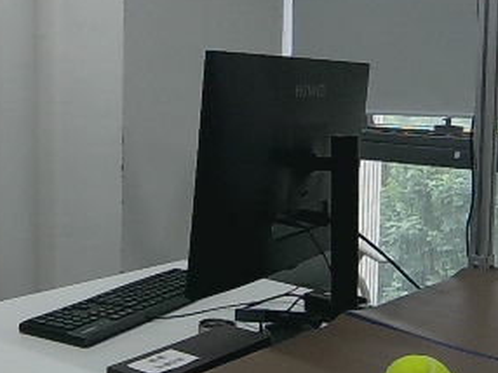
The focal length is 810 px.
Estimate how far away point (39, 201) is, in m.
2.606
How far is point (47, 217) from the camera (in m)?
2.573
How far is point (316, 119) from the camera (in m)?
1.232
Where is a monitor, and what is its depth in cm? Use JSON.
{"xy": [282, 117], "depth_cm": 115.0}
